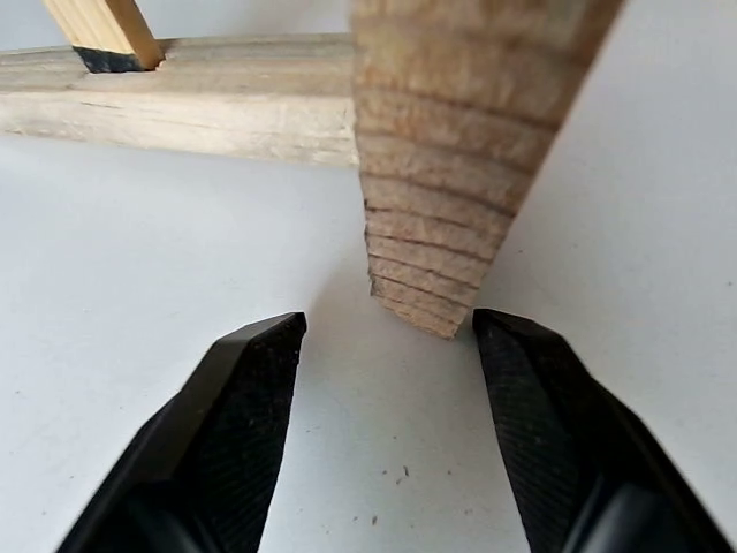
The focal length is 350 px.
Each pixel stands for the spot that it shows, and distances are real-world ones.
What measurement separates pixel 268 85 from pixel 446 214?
74mm

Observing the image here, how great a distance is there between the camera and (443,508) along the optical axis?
0.266 ft

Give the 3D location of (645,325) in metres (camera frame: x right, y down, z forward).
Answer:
(0.074, 0.007, 0.097)

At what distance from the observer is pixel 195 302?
11.4cm

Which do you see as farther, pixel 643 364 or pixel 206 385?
pixel 643 364

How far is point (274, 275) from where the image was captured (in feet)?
0.377

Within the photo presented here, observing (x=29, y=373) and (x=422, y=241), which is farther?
(x=29, y=373)

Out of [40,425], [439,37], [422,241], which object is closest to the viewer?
[439,37]

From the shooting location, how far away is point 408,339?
0.333ft

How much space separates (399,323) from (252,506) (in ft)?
0.189

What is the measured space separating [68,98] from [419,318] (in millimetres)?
151

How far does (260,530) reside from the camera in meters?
0.071

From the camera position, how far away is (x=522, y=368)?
0.069 meters

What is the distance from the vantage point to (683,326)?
0.097 metres

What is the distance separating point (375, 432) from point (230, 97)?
0.104 m

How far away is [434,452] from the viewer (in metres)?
0.087

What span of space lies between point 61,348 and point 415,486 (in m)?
0.118

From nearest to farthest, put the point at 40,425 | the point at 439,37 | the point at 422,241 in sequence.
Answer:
the point at 439,37, the point at 422,241, the point at 40,425

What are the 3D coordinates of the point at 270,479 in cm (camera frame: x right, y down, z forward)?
(-2.3, 3.9, 7.5)

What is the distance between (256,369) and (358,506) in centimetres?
4.3

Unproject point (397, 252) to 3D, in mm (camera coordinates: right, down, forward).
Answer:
(4, -10, 77)

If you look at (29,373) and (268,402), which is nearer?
(268,402)

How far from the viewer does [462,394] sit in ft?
0.305
